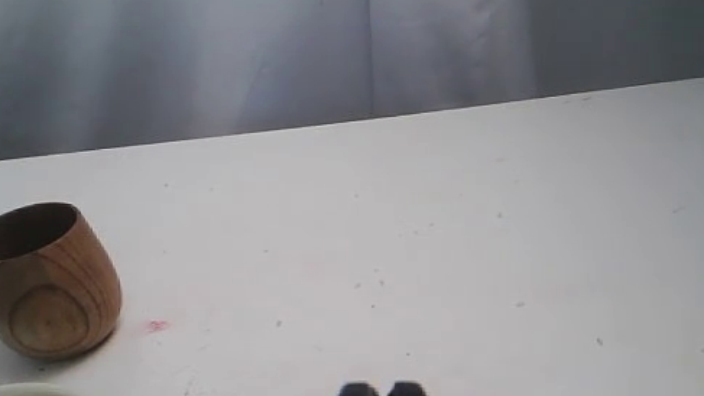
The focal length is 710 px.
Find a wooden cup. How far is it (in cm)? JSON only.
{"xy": [45, 282], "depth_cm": 38.8}
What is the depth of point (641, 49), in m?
0.799
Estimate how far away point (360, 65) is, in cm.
85.6
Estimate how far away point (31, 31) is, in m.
0.846
